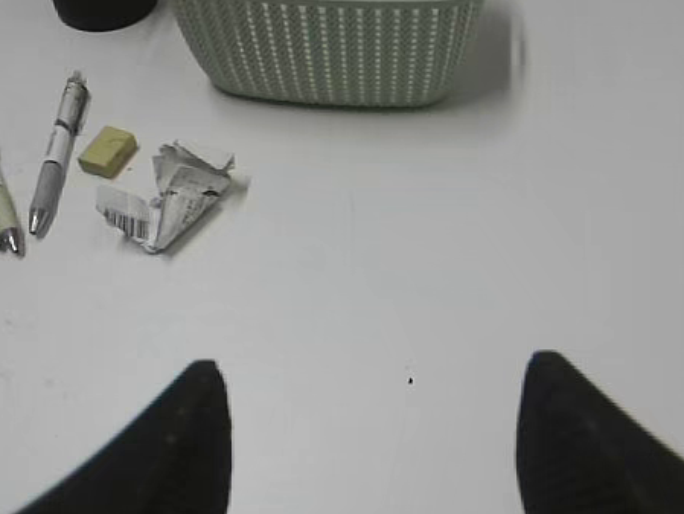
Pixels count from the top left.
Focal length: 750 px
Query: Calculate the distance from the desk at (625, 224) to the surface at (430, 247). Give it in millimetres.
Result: 115
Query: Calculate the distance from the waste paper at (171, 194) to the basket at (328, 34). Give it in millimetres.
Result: 132
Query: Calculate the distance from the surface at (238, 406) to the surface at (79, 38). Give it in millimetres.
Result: 336
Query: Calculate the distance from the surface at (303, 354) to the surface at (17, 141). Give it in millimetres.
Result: 254
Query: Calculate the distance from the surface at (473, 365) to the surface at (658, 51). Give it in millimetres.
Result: 296
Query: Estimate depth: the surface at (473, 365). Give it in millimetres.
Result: 378
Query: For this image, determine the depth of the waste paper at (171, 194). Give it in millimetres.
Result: 438
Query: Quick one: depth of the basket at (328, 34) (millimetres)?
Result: 448
